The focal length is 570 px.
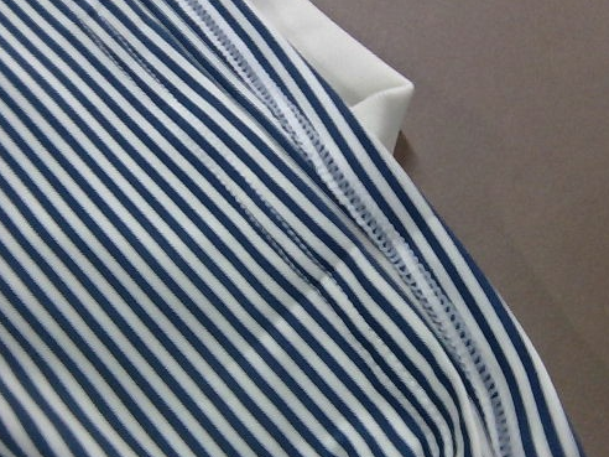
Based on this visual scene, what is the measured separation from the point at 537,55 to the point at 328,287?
11.8 cm

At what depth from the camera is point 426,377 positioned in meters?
0.158

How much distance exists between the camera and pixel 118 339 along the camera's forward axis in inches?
6.72

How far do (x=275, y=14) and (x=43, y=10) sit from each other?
85 millimetres

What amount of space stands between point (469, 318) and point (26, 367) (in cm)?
12.8

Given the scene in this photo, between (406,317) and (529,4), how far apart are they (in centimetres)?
13.4

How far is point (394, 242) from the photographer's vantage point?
17.0 centimetres

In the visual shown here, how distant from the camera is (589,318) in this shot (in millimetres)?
172

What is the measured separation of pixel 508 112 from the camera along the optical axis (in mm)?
199

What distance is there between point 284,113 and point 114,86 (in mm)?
62

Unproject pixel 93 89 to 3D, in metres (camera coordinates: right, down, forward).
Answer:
(-0.073, -0.048, 0.202)

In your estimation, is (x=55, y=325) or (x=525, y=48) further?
(x=525, y=48)

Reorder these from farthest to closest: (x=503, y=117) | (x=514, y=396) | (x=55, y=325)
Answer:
(x=503, y=117) > (x=55, y=325) > (x=514, y=396)

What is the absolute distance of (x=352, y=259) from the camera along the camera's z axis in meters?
0.171

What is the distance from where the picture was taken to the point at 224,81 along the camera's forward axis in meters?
0.198

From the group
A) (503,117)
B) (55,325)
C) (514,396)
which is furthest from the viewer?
(503,117)

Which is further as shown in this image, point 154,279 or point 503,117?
point 503,117

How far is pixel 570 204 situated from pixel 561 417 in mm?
73

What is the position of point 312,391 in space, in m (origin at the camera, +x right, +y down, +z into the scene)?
(0.002, 0.046, 0.161)

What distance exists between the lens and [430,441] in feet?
0.508

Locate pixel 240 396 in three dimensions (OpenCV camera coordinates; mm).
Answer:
(-18, 48, 162)

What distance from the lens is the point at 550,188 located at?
18.8cm
